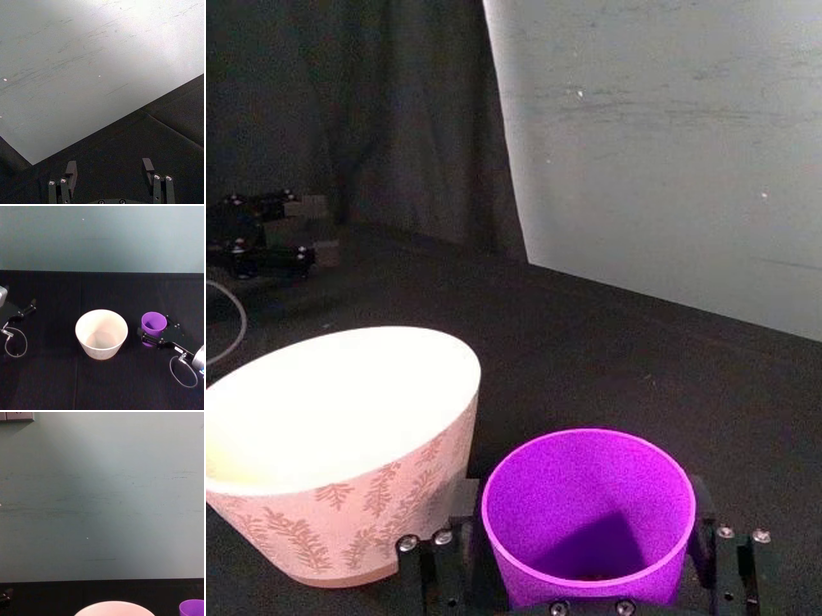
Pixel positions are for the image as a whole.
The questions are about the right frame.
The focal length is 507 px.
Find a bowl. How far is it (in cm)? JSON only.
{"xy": [328, 493], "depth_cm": 17.4}
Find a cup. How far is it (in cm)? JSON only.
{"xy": [586, 514], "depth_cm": 16.6}
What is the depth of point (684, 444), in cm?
30.0
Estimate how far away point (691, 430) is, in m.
0.311
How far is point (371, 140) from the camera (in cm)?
88.4
